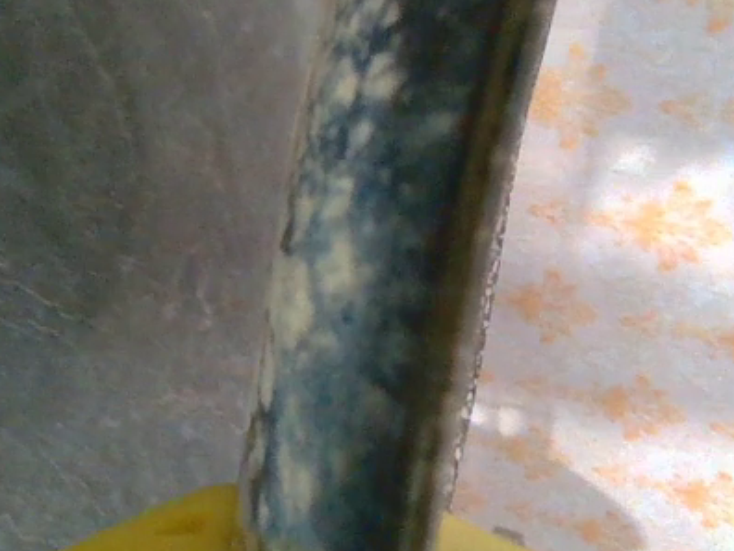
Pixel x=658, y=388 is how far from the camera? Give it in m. The camera is 0.49 metres from pixel x=658, y=388.
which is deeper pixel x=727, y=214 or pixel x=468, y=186 Pixel x=727, y=214 lies farther out.
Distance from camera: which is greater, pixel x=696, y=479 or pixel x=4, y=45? It would be pixel x=696, y=479.
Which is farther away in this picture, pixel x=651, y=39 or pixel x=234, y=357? I'd go with pixel x=651, y=39.
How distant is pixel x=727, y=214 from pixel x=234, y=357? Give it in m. About 0.28 metres.
